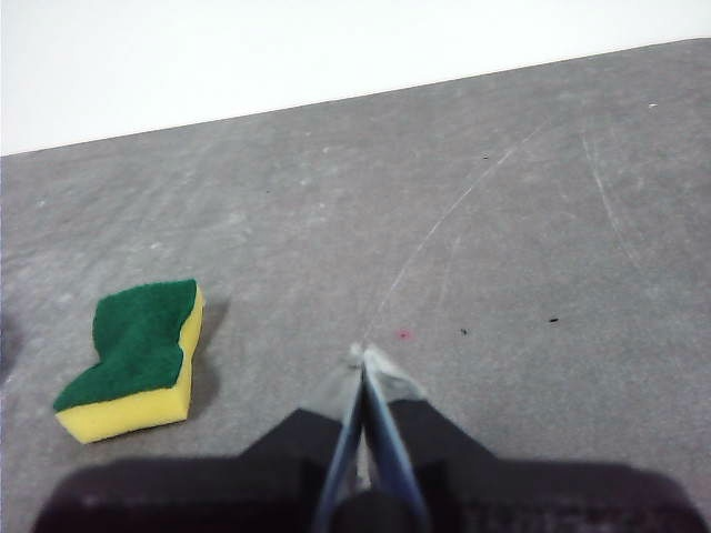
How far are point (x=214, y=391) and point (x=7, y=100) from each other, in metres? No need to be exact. About 0.72 metres
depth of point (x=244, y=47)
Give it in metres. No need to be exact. About 0.71 metres
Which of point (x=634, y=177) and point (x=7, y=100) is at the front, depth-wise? Point (x=634, y=177)
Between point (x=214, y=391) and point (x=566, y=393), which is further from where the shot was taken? Point (x=214, y=391)
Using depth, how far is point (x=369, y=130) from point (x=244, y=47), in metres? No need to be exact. About 0.24 metres
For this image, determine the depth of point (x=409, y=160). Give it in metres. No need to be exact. About 0.52 metres
